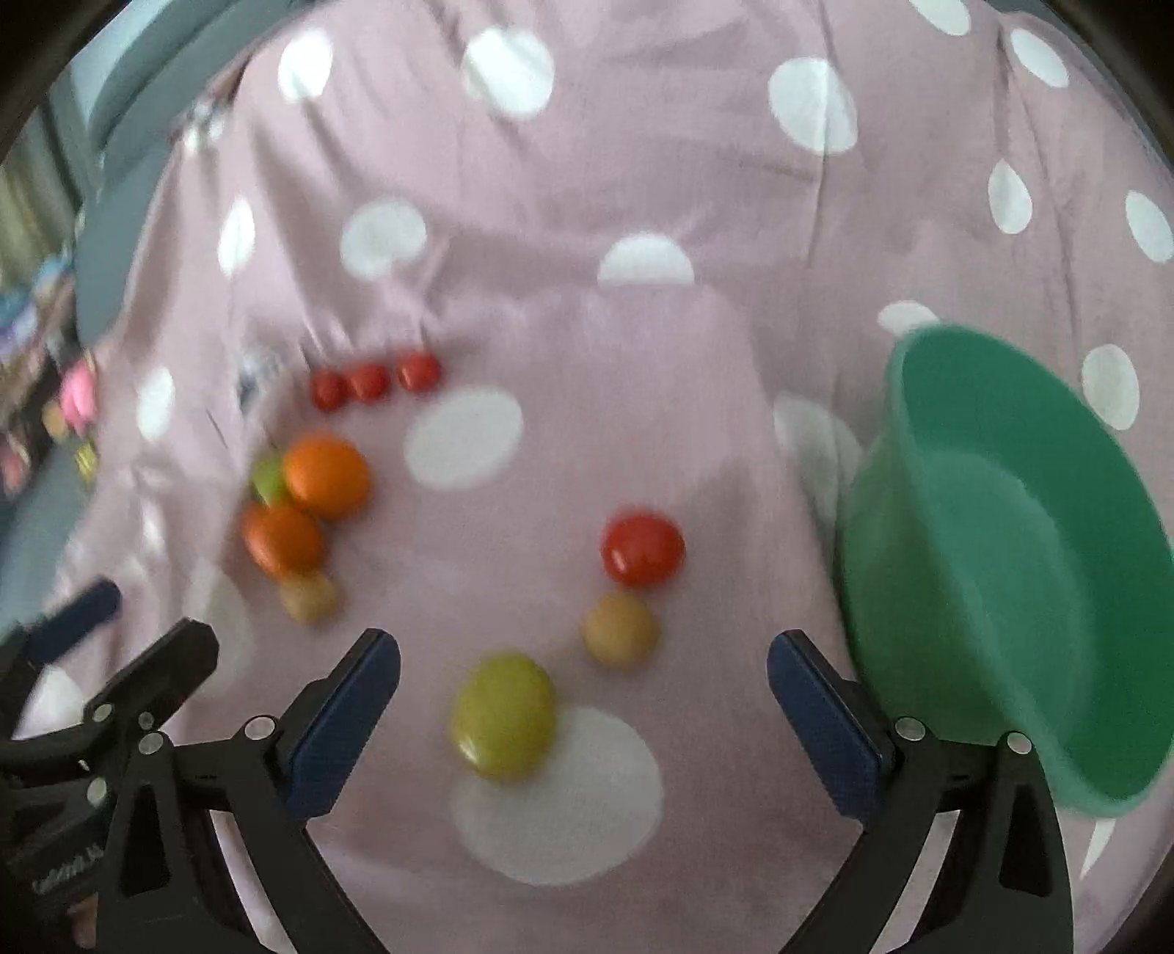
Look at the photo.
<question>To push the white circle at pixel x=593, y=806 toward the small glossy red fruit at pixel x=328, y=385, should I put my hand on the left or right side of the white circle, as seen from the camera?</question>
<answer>right</answer>
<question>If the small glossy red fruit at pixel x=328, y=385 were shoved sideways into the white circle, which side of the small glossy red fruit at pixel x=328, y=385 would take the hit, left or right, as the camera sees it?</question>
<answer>right</answer>
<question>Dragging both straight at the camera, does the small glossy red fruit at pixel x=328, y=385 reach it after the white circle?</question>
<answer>yes</answer>
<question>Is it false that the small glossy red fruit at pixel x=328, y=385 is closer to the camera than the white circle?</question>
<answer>yes</answer>
